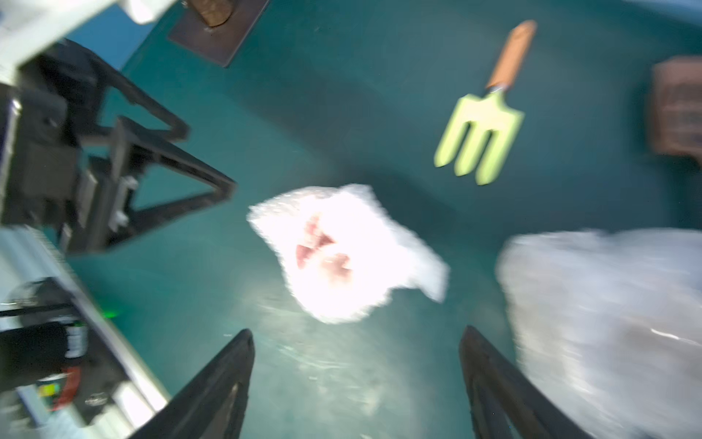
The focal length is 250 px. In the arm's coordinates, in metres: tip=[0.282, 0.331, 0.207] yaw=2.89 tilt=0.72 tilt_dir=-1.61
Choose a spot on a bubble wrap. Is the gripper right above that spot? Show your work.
Bubble wrap: at (349, 255)
Spot straight below the gripper: (381, 302)
Offset right in the picture ≈ -0.021 m
Offset up in the picture ≈ 0.043 m
Picture right, in the arm's axes = (cos(yaw), sin(yaw)) = (cos(2.89), sin(2.89)) = (-0.969, 0.249)
Picture up, in the arm's axes = (-sin(yaw), cos(yaw)) = (-0.249, -0.969)
Move = offset right × picture right + offset up × picture up = -0.021 × (-0.969, 0.249) + 0.043 × (-0.249, -0.969) = (0.010, -0.047) m
Target = tip + move = (0.282, 0.331) + (0.010, -0.047) = (0.292, 0.284) m
Distance to move = √(0.010² + (-0.047)²) = 0.048 m
Lined up (within 0.02 m)? 0.048 ≥ 0.02, so no
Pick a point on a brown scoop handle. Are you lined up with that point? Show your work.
Brown scoop handle: at (520, 37)
Spot straight below the gripper: (381, 302)
Offset right in the picture ≈ 0.181 m
Offset up in the picture ≈ 0.303 m
Picture right, in the arm's axes = (cos(yaw), sin(yaw)) = (cos(2.89), sin(2.89)) = (-0.969, 0.249)
Picture up, in the arm's axes = (-sin(yaw), cos(yaw)) = (-0.249, -0.969)
Move = offset right × picture right + offset up × picture up = 0.181 × (-0.969, 0.249) + 0.303 × (-0.249, -0.969) = (-0.251, -0.249) m
Target = tip + move = (0.282, 0.331) + (-0.251, -0.249) = (0.031, 0.082) m
Distance to move = √((-0.251)² + (-0.249)²) = 0.354 m
Lined up (within 0.02 m)? 0.354 ≥ 0.02, so no
